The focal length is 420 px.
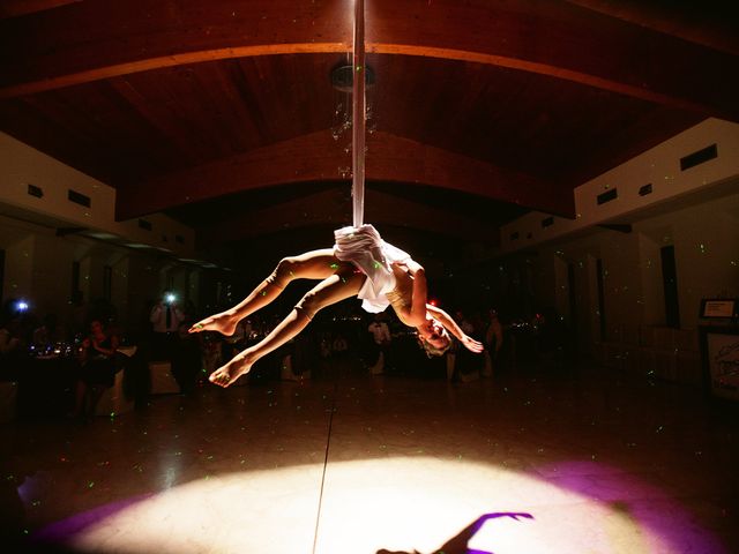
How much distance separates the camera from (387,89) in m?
5.36

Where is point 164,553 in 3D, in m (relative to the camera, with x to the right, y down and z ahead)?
(-1.02, 1.37, 2.08)

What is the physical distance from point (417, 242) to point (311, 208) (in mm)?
4961

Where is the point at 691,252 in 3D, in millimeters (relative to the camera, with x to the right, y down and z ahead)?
(4694, -362, 6109)

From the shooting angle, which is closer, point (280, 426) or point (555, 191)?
point (280, 426)

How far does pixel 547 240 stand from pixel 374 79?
17.5ft

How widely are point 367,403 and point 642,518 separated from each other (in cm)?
329

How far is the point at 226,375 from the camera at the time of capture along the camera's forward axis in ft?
6.73

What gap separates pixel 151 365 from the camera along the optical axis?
566cm

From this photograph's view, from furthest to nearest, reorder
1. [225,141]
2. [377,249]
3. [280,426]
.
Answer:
[225,141] → [280,426] → [377,249]

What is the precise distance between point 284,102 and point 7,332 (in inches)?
167

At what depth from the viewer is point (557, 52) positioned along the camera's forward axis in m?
3.70

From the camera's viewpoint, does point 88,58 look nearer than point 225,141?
Yes

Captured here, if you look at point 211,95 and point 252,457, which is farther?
point 211,95

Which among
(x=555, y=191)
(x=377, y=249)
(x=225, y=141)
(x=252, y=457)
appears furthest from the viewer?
(x=555, y=191)

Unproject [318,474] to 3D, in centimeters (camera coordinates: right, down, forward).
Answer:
(-37, 143, 303)

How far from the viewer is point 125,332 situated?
8516 mm

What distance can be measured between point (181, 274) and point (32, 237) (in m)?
5.36

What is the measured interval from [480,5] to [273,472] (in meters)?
4.18

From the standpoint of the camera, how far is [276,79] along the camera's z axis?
191 inches

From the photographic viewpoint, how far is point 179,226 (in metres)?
9.47

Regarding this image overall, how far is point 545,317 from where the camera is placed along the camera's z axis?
8.96 metres

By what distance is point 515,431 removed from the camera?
157 inches
